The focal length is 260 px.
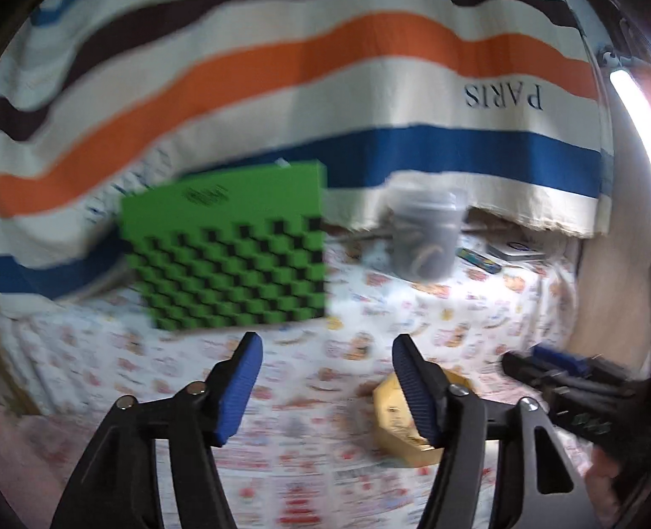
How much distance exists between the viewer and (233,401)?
72mm

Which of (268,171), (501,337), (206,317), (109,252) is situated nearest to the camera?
(268,171)

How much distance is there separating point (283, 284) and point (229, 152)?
178mm

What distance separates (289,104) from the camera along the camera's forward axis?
270mm

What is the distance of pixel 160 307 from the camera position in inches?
7.83

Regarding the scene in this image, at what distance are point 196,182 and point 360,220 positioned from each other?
0.560ft

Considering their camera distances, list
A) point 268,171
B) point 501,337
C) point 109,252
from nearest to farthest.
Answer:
point 268,171, point 109,252, point 501,337

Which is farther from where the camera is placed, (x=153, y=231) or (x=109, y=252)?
(x=109, y=252)

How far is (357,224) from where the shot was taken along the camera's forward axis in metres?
0.276

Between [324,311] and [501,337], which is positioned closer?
[324,311]

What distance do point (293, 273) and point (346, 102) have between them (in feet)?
0.624

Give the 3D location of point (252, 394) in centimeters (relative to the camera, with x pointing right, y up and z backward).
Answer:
(-8.9, -15.8, -27.8)

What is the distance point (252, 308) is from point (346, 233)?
17.7cm

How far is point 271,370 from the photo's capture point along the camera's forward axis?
0.869 ft

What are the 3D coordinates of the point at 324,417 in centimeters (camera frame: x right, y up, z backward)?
(-0.2, -18.0, -26.7)

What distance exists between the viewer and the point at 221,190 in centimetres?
17.2

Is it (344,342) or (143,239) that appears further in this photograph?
(344,342)

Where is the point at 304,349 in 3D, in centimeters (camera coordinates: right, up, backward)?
(-2.1, -8.8, -26.0)

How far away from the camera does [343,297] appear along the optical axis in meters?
0.259

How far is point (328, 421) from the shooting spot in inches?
10.36

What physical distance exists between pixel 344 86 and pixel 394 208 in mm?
147

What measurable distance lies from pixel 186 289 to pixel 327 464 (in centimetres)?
21.9

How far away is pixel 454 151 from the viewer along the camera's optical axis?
0.959 feet
